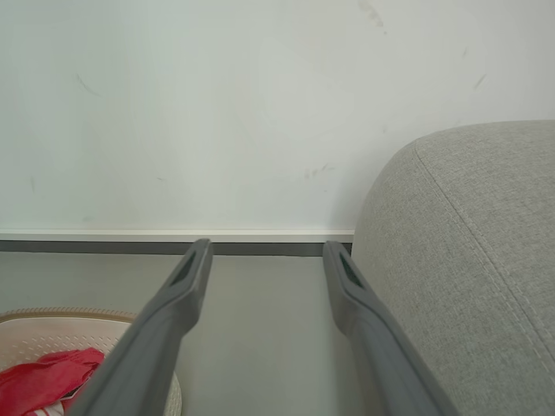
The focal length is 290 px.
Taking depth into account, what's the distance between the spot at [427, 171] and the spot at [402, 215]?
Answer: 47 millimeters
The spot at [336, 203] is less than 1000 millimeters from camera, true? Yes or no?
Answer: Yes
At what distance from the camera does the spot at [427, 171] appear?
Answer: 261 millimeters
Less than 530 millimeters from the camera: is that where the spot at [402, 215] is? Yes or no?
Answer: Yes
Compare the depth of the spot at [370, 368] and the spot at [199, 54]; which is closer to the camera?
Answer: The spot at [370, 368]
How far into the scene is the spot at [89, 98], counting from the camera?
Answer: 440 millimeters
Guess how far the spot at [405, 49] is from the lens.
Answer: 385 millimeters
